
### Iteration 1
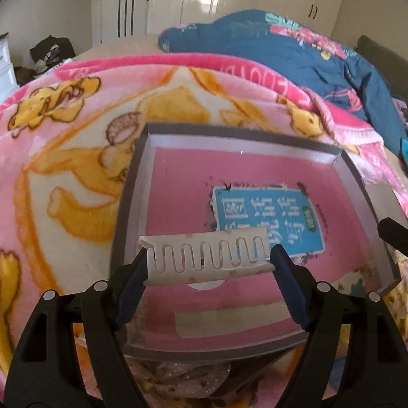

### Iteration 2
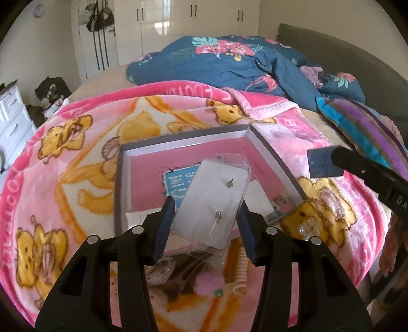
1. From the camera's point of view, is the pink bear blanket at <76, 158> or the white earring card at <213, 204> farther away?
the pink bear blanket
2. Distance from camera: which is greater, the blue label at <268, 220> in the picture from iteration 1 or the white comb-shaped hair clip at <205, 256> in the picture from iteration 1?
the blue label
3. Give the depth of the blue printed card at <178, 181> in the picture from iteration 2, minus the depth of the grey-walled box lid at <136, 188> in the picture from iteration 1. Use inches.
4.2in
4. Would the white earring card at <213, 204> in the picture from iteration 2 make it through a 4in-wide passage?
yes
